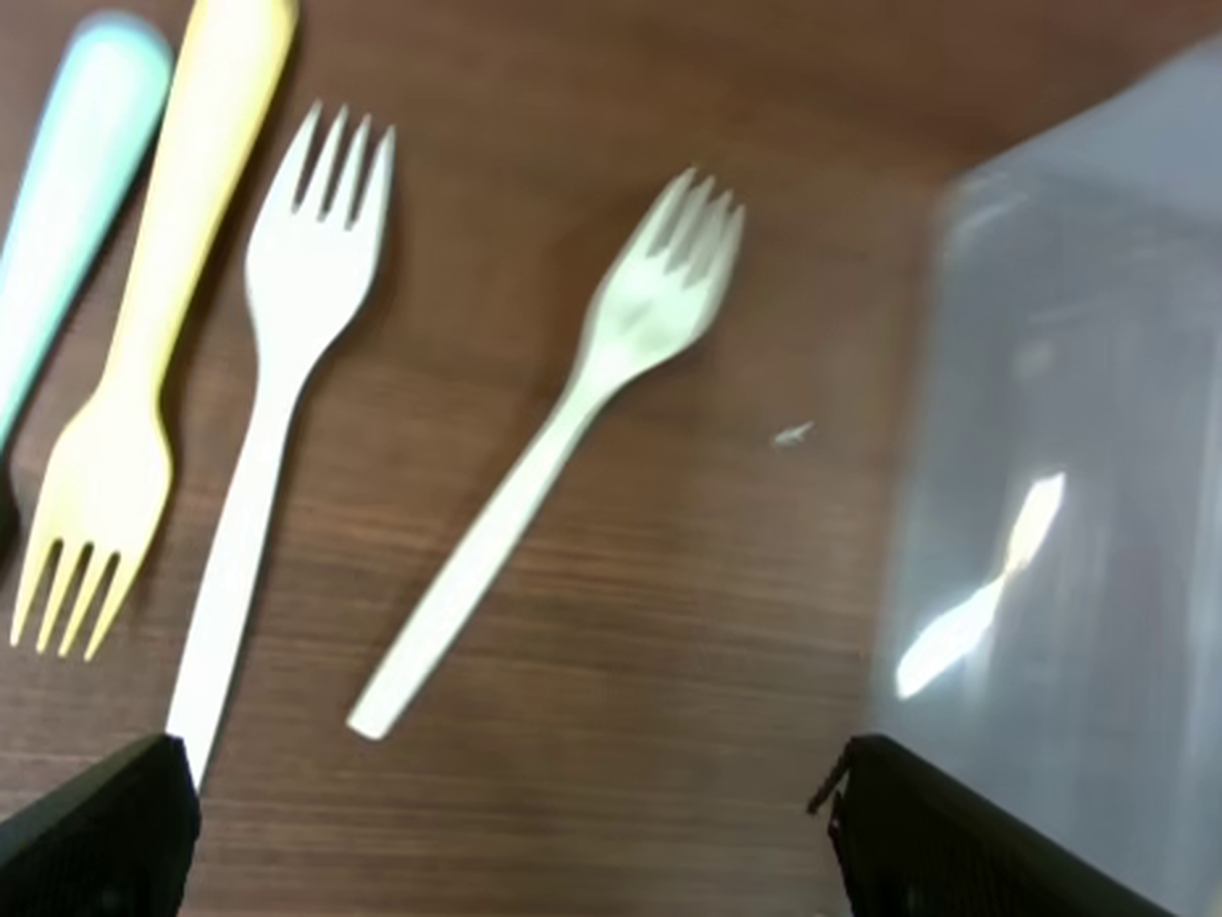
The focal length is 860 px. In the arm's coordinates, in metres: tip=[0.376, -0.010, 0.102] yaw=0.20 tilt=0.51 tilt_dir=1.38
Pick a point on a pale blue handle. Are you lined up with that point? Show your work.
Pale blue handle: pixel (106, 103)
Going straight down, the gripper lands at: (421, 619)
Gap right in the image ≈ -0.070 m
Gap up in the image ≈ 0.115 m
Image right, in the arm's axes = (cos(yaw), sin(yaw)) = (cos(0.20), sin(0.20)) = (0.980, 0.199)
Image up, in the arm's axes = (-sin(yaw), cos(yaw)) = (-0.199, 0.980)
Move = gap right × image right + gap up × image up = -0.070 × (0.980, 0.199) + 0.115 × (-0.199, 0.980) = (-0.091, 0.099) m
Goal = tip + move = (0.376, -0.010) + (-0.091, 0.099) = (0.285, 0.089) m
Distance to move = √((-0.091)² + 0.099²) = 0.134 m
Lined up (within 0.02 m)? 0.134 ≥ 0.02, so no
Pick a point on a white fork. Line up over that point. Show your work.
White fork: pixel (316, 245)
Going straight down, the gripper lands at: (421, 619)
Gap right in the image ≈ -0.025 m
Gap up in the image ≈ 0.085 m
Image right, in the arm's axes = (cos(yaw), sin(yaw)) = (cos(0.20), sin(0.20)) = (0.980, 0.199)
Image up, in the arm's axes = (-sin(yaw), cos(yaw)) = (-0.199, 0.980)
Move = gap right × image right + gap up × image up = -0.025 × (0.980, 0.199) + 0.085 × (-0.199, 0.980) = (-0.041, 0.078) m
Goal = tip + move = (0.376, -0.010) + (-0.041, 0.078) = (0.335, 0.068) m
Distance to move = √((-0.041)² + 0.078²) = 0.088 m
Lined up to begin with (within 0.02 m)? 0.088 ≥ 0.02, so no
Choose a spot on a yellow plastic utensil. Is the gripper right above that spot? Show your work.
Yellow plastic utensil: pixel (111, 458)
Going straight down, the gripper lands at: (421, 619)
Gap right in the image ≈ -0.069 m
Gap up in the image ≈ 0.037 m
Image right, in the arm's axes = (cos(yaw), sin(yaw)) = (cos(0.20), sin(0.20)) = (0.980, 0.199)
Image up, in the arm's axes = (-sin(yaw), cos(yaw)) = (-0.199, 0.980)
Move = gap right × image right + gap up × image up = -0.069 × (0.980, 0.199) + 0.037 × (-0.199, 0.980) = (-0.075, 0.023) m
Goal = tip + move = (0.376, -0.010) + (-0.075, 0.023) = (0.301, 0.013) m
Distance to move = √((-0.075)² + 0.023²) = 0.078 m
Lined up (within 0.02 m)? 0.078 ≥ 0.02, so no
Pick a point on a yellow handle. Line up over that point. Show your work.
Yellow handle: pixel (193, 158)
Going straight down, the gripper lands at: (421, 619)
Gap right in the image ≈ -0.052 m
Gap up in the image ≈ 0.104 m
Image right, in the arm's axes = (cos(yaw), sin(yaw)) = (cos(0.20), sin(0.20)) = (0.980, 0.199)
Image up, in the arm's axes = (-sin(yaw), cos(yaw)) = (-0.199, 0.980)
Move = gap right × image right + gap up × image up = -0.052 × (0.980, 0.199) + 0.104 × (-0.199, 0.980) = (-0.072, 0.092) m
Goal = tip + move = (0.376, -0.010) + (-0.072, 0.092) = (0.304, 0.082) m
Distance to move = √((-0.072)² + 0.092²) = 0.117 m
Lined up to begin with (within 0.02 m)? 0.117 ≥ 0.02, so no
